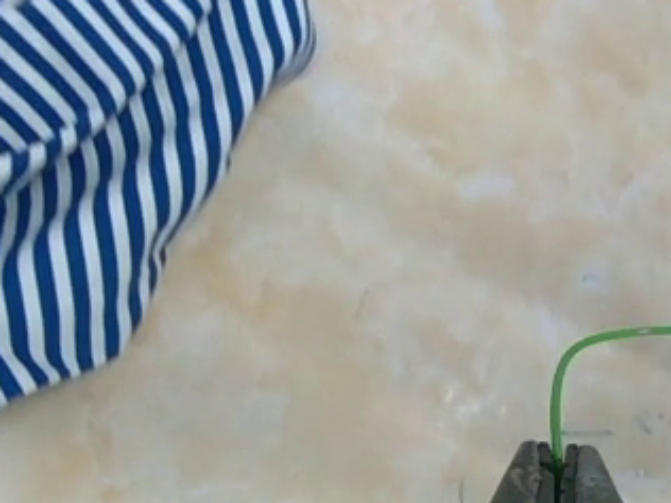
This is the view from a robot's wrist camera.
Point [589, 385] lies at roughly 35.6 centimetres from the camera.
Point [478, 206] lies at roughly 38.1 centimetres from the camera.
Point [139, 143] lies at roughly 34.2 centimetres from the camera.
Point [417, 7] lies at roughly 41.3 centimetres from the camera.
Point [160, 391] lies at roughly 34.5 centimetres from the camera.
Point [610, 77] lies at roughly 41.0 centimetres from the camera.
